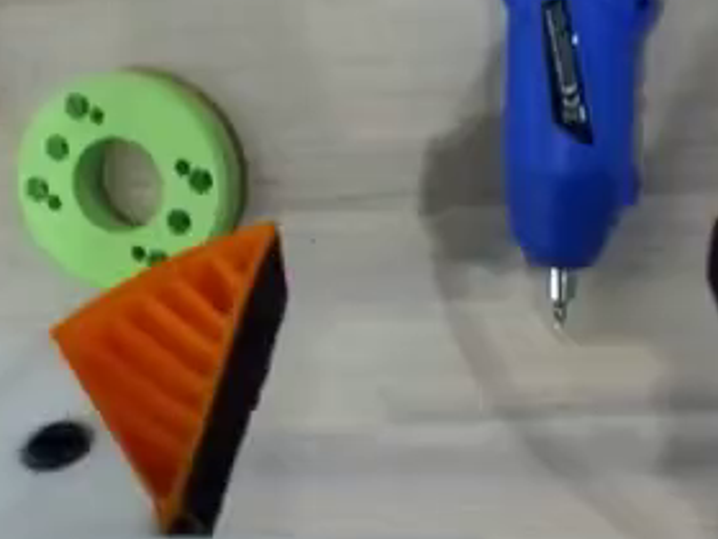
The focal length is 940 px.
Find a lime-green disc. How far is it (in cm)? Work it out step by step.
Position in the image: (137, 109)
Endpoints: (24, 215), (224, 123)
Apparent span = sqrt((224 - 24)**2 + (215 - 123)**2) = 220 px
Actual span ~ 9.1 cm
Depth = focal length * actual span / apparent span = 940 * 9.1 / 220 = 38.9 cm
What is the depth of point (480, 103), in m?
0.371
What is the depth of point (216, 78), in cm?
38.3
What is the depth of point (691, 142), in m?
0.364
